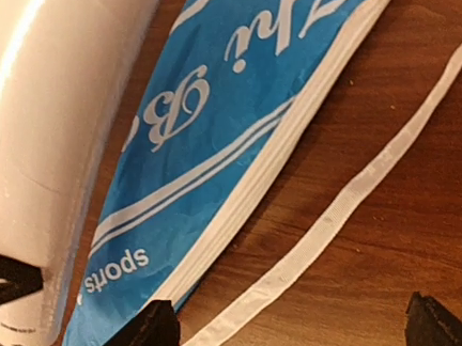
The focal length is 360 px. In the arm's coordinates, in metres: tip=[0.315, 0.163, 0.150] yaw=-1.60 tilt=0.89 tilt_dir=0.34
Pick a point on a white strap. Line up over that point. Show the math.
White strap: at (266, 289)
Going straight down, the gripper lands at: (383, 289)
Error right in the image: about -0.084 m
Error up in the image: about 0.003 m
Image right, in the arm's axes = (cos(yaw), sin(yaw)) = (cos(-1.60), sin(-1.60)) = (-0.029, -1.000)
Image up, in the arm's axes = (-sin(yaw), cos(yaw)) = (1.000, -0.029)
Move = error right * image right + error up * image up = -0.084 * (-0.029, -1.000) + 0.003 * (1.000, -0.029) = (0.005, 0.084) m
Goal = tip + move = (0.315, 0.163) + (0.005, 0.084) = (0.320, 0.247) m
Distance to move = sqrt(0.005^2 + 0.084^2) = 0.084 m
Lined up before moving (within 0.02 m)? 0.084 >= 0.02, so no
